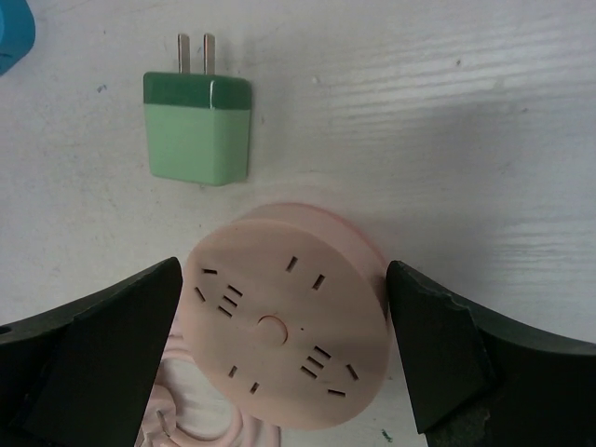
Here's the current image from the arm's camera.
- Turning the camera which way, right or left, would succeed in moving the green adapter toward the centre of the frame?
= left
- Sweeping a sheet leftward across the whole view, which ends up covered last: the green adapter or the light-blue plug?
= the light-blue plug
- From the camera's view, to sweep the light-blue plug away from the gripper, do you sweep to the left?
= yes
- If a gradient fades the image to black at its top edge, which of the light-blue plug or the green adapter would be dimmed more?
= the light-blue plug
